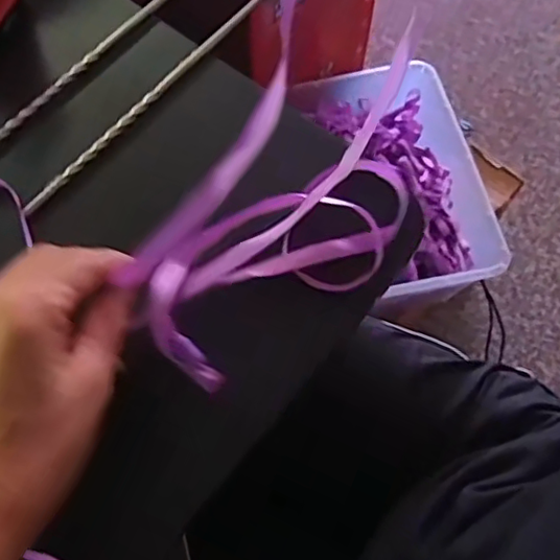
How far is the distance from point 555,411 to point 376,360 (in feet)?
0.462

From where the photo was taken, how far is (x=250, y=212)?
31.6 cm

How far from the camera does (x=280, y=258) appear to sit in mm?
312

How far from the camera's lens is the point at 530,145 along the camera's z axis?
125.3cm

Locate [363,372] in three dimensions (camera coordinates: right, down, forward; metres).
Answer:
(0.058, 0.065, 0.455)

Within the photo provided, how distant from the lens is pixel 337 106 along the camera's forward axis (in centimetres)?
81.4

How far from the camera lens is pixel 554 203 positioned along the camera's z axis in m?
1.209

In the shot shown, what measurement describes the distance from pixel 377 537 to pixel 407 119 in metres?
0.583

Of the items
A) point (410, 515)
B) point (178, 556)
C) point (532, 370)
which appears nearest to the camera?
point (410, 515)

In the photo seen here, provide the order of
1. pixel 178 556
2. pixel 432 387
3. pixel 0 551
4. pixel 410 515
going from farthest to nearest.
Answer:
pixel 178 556
pixel 432 387
pixel 410 515
pixel 0 551

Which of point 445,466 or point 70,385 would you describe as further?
point 445,466

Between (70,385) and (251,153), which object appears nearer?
(70,385)

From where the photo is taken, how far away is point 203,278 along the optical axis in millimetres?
296

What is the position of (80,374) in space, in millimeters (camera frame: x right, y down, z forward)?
(-75, 35, 235)

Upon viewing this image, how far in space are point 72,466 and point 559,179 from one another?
1197mm

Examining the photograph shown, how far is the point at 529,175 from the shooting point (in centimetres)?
122.8

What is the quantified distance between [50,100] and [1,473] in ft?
0.753

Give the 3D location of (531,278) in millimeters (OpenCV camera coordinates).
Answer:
(443, -4, 1149)

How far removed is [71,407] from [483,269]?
0.559 meters

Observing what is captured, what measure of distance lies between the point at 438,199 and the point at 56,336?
2.097 ft

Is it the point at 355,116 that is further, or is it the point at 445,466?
the point at 355,116

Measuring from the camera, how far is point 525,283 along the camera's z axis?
1.143 meters

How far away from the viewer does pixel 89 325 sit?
0.255m
